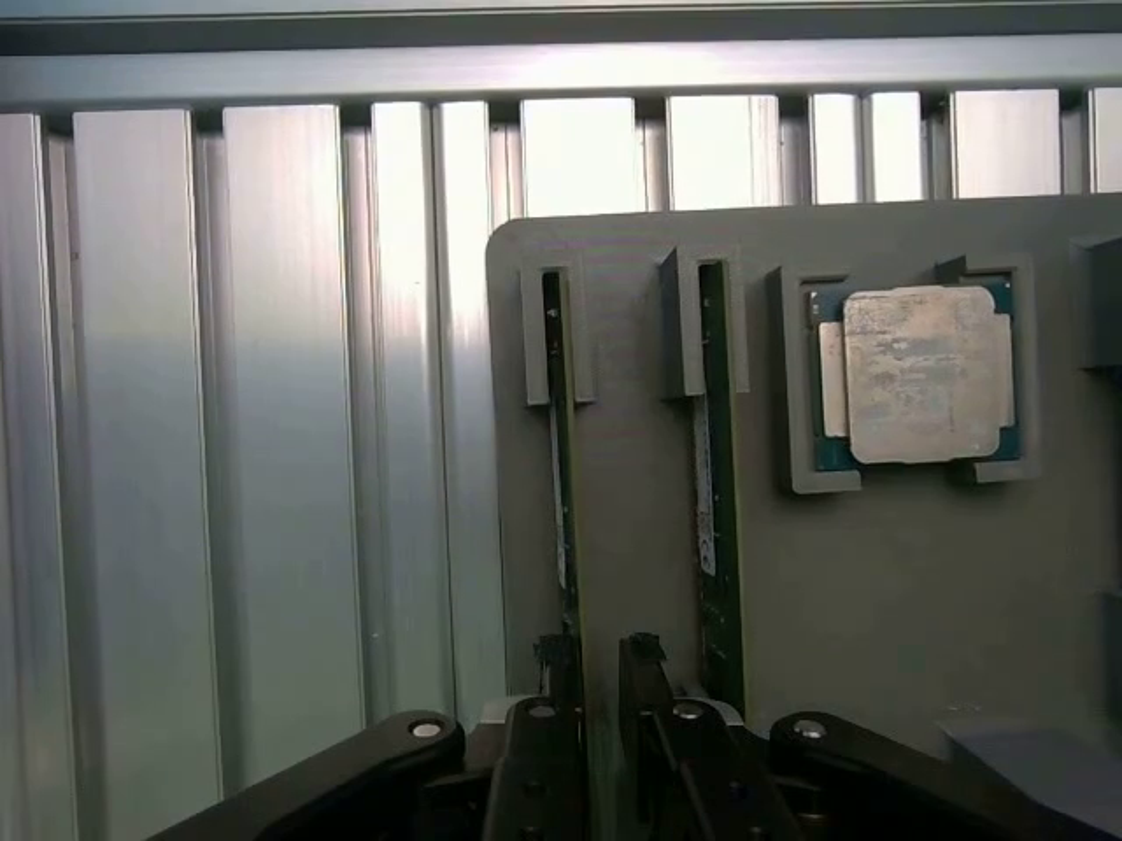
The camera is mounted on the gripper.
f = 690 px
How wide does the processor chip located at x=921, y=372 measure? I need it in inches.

~1.9 inches.

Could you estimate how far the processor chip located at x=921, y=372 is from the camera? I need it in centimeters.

~16.9 centimeters.

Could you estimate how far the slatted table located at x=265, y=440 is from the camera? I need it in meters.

~0.189 meters.

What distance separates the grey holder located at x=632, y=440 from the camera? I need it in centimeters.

~18.1 centimeters.

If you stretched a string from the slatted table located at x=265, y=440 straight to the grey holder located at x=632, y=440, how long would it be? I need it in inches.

~3.9 inches.

